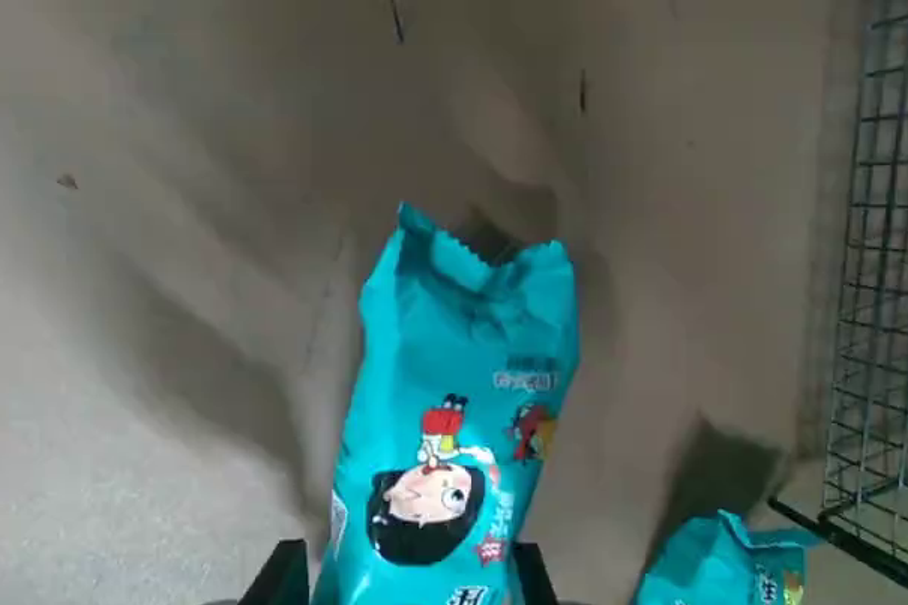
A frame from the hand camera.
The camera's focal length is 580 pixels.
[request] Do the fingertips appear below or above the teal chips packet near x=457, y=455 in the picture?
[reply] below
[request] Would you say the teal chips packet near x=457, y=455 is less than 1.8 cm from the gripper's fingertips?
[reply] no
